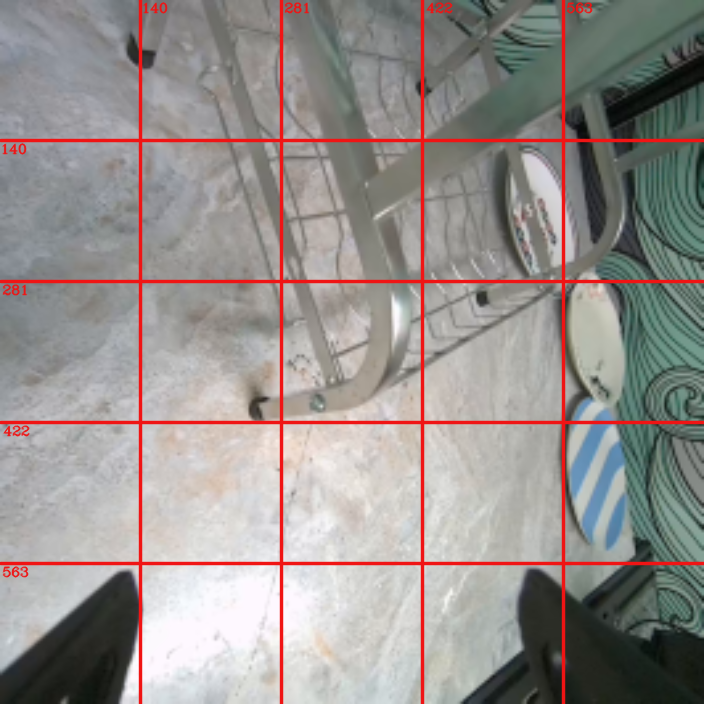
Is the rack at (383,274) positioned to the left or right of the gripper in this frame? For the rack at (383,274), it's right.
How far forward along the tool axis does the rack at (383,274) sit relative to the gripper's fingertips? 8.1 cm in the pointing direction.
